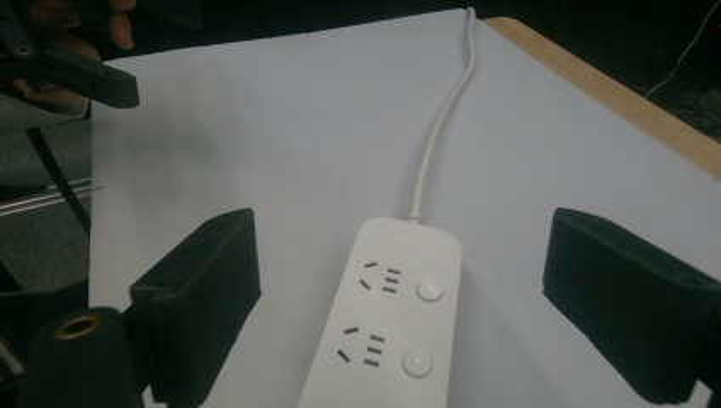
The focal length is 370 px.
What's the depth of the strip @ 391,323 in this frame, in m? 0.199 metres
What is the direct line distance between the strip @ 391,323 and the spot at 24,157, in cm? 173.5 centimetres
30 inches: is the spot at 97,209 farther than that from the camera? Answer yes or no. no
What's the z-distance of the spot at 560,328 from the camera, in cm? 23.6 centimetres
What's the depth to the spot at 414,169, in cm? 32.8 centimetres
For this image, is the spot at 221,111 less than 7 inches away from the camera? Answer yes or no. no
